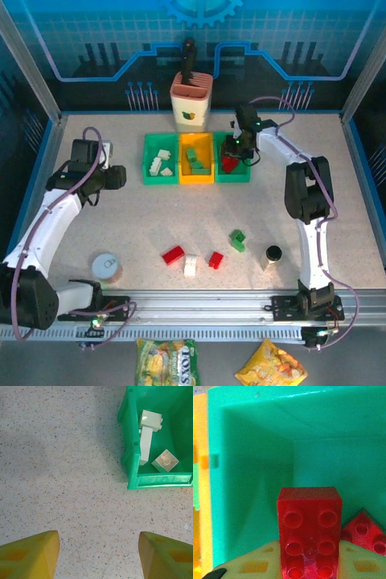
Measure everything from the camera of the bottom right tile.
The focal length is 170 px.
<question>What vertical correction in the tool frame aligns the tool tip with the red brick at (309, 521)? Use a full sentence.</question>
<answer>Seen from the wrist camera, the red brick at (309, 521) sits off the gripper axis vertically, at 24 mm up.</answer>
